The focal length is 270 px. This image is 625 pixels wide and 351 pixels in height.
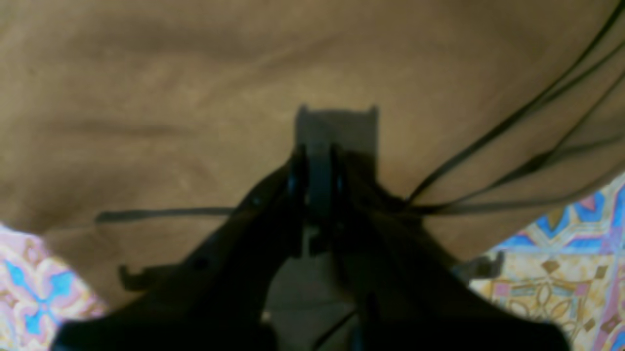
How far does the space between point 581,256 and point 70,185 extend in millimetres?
250

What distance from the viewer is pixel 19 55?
113 mm

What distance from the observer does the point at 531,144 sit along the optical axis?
113mm

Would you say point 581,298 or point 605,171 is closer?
point 605,171

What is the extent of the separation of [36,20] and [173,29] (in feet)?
0.194

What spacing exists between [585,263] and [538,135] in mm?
83

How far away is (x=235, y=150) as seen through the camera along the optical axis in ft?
0.406

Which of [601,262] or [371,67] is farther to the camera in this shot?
[601,262]

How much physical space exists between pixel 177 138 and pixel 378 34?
9.7 cm

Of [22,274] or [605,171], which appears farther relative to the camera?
[22,274]

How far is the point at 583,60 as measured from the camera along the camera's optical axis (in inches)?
4.51

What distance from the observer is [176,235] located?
121 millimetres

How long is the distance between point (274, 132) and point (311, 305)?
8.3 centimetres

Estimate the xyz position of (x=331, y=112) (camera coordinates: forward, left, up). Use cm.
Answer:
(12.0, -0.6, 3.0)

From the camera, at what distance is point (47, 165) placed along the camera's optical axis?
11.1 cm

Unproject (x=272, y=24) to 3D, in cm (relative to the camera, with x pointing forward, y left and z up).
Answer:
(10.9, 1.9, 6.3)

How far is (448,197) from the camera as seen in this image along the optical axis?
0.117 m

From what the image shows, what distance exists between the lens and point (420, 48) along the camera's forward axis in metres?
0.111

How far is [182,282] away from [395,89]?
0.107m

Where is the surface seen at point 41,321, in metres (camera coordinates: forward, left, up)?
(0.144, 0.154, -0.080)

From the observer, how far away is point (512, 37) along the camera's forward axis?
0.369 feet
